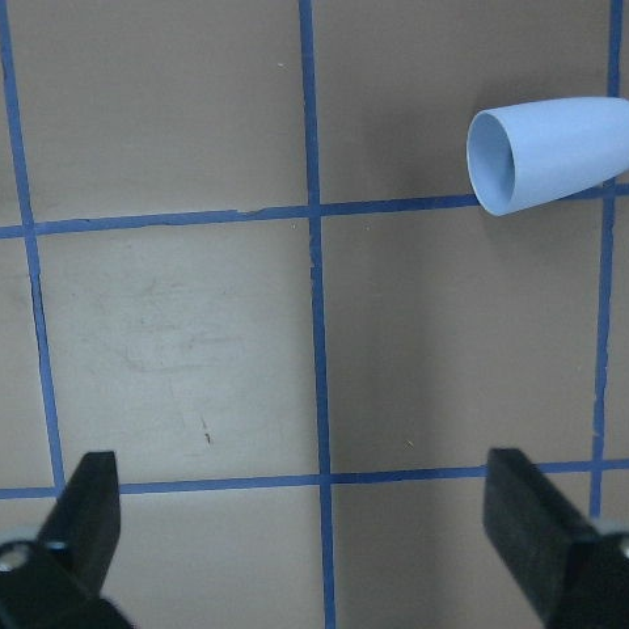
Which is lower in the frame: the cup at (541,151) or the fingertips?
The fingertips.
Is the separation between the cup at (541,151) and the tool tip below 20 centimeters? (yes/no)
No.
